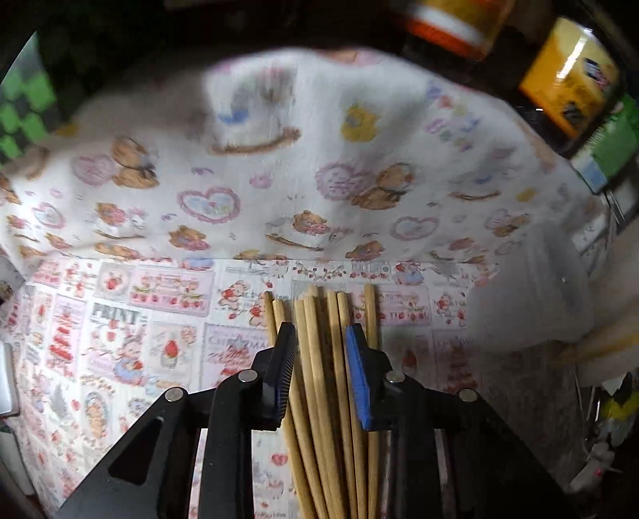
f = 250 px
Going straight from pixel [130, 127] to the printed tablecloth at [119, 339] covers 6.1 in.
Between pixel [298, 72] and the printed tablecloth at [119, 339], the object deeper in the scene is the printed tablecloth at [119, 339].
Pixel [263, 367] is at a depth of 3.2 in.
